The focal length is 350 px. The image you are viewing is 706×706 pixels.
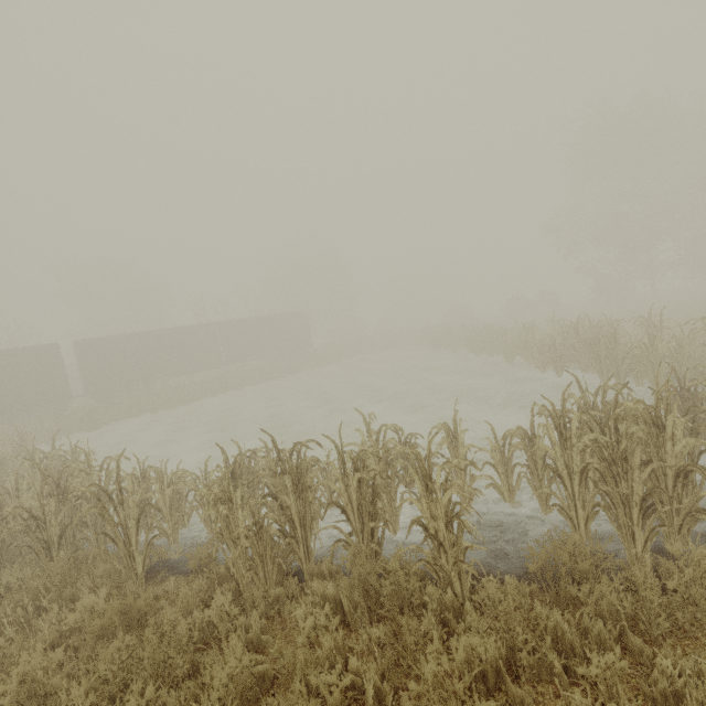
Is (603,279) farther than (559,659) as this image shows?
Yes

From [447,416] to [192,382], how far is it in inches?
873

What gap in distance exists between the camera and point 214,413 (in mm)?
21531

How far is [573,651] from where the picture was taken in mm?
3012

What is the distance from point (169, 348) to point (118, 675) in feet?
86.3

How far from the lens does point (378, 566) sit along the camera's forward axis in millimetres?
4090

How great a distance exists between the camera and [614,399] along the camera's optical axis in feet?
13.8

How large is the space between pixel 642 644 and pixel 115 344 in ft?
94.7

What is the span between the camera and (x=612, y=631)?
309 cm

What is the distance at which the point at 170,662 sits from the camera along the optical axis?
3.31 meters

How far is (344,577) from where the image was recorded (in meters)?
3.80

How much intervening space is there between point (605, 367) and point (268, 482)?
10.8 meters

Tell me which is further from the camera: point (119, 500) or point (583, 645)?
point (119, 500)

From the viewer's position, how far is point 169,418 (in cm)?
2238

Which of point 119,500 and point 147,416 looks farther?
point 147,416

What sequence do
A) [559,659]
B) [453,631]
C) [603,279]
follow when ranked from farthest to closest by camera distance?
[603,279], [453,631], [559,659]

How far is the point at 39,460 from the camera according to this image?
8727 millimetres

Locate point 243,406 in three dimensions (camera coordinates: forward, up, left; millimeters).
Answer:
(21969, -3330, 6831)

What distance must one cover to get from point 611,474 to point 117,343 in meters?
28.3

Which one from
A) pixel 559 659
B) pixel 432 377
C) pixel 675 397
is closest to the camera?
pixel 559 659
